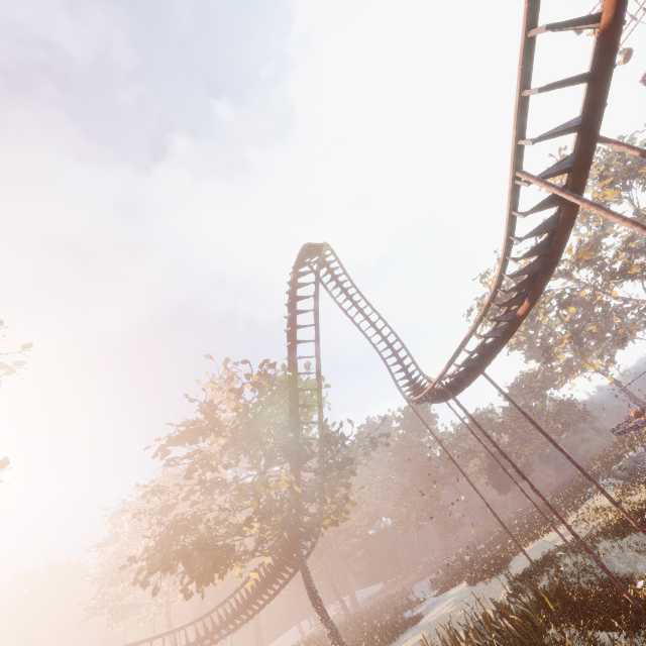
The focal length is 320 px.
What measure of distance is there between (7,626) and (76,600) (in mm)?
10580

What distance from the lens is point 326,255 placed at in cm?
2559

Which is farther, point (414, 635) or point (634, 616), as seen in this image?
point (414, 635)

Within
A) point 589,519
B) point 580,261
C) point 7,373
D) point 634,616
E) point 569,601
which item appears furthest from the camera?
point 580,261

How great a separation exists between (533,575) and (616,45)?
824 inches

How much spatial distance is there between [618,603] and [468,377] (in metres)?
8.63

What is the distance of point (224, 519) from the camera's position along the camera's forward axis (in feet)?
64.2

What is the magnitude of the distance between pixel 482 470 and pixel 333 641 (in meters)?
62.6

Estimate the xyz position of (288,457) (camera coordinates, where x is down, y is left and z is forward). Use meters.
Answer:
(7.84, 2.03, 18.80)

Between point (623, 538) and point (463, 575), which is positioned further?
point (463, 575)

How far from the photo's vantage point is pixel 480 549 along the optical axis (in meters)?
41.9

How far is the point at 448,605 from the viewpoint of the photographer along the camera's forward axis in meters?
24.7

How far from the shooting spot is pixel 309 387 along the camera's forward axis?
2425cm

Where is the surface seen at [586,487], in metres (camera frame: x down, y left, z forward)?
(17.22, -27.71, 33.91)

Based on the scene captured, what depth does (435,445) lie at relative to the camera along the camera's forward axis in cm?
7619

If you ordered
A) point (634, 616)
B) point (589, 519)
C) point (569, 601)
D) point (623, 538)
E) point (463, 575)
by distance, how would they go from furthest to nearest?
point (463, 575) > point (589, 519) > point (623, 538) > point (569, 601) > point (634, 616)

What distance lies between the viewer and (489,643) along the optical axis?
11.0 m

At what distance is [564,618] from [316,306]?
51.4 feet

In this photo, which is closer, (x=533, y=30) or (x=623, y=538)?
(x=533, y=30)

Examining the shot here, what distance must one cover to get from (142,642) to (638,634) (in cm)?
3320

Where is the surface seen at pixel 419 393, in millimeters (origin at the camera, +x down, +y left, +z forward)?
(5050, -6939, 23250)

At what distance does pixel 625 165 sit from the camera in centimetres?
4397

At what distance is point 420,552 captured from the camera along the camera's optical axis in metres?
77.6
